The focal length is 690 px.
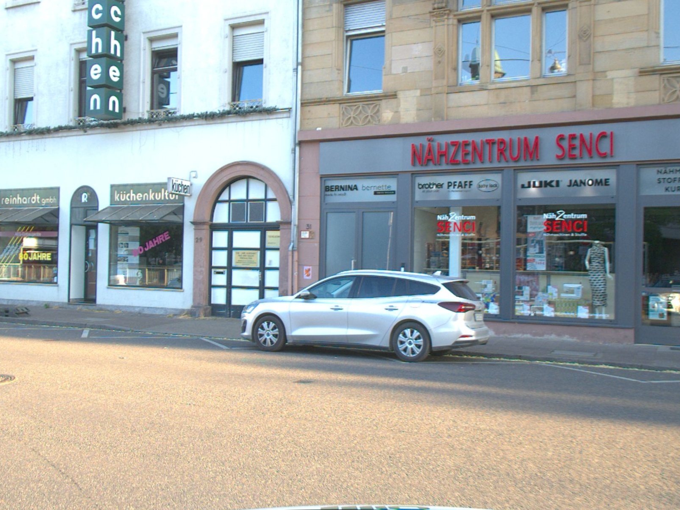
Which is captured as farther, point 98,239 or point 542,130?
point 98,239

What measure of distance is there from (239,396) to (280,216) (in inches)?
416

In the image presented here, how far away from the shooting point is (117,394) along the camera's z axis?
7.72 meters

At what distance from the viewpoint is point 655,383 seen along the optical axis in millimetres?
9238

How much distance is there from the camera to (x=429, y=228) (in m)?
18.1

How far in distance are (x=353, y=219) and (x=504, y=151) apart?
12.9ft

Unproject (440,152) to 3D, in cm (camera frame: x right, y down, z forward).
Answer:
(230, -224, 1571)

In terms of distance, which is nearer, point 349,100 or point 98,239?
point 349,100

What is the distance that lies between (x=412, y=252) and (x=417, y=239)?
1.02m

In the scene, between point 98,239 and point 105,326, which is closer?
point 105,326

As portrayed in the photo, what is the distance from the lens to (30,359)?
10.8m

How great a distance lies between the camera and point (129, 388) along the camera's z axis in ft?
26.8

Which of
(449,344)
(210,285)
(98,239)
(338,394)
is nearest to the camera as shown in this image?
(338,394)

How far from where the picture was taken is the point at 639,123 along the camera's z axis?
14.0 m

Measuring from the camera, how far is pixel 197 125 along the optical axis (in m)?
18.8

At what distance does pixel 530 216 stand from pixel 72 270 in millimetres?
13542

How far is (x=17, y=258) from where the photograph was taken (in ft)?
74.4

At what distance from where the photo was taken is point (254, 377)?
364 inches

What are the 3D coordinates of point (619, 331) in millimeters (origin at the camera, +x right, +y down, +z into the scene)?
(5727, 1489, 14096)

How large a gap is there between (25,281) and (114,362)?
13.2 metres

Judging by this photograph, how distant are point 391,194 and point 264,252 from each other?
150 inches

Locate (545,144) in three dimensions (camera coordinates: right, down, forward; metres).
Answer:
(4.42, -2.26, 14.75)

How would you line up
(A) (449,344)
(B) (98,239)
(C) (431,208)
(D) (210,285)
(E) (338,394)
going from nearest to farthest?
(E) (338,394) < (A) (449,344) < (C) (431,208) < (D) (210,285) < (B) (98,239)
